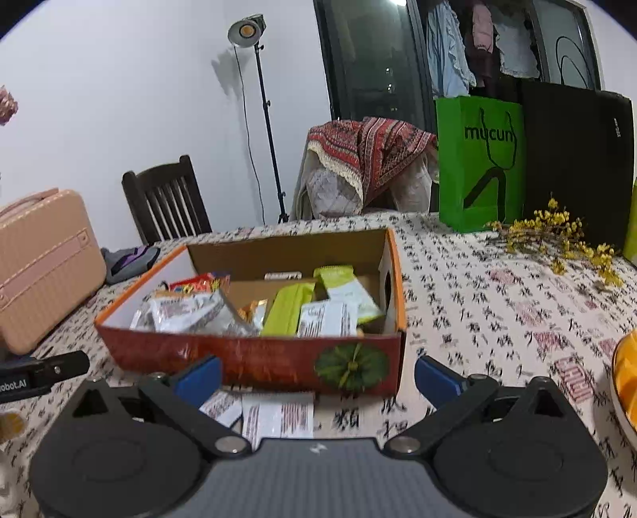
From the green bag @ <480, 159> to the box @ <279, 359> it is 494 mm.
The scene depth at the point at <272, 112> is 1516 mm.
Comparing how far the box @ <279, 359> and the green bag @ <480, 159> are from the camera, the farther is the green bag.
The z-distance from the camera to the point at <330, 88> is 1594 mm.
Measured from the camera, the point at <367, 356> is 210 mm away.
The camera sees the point at <552, 162> at a depth of 397 mm.
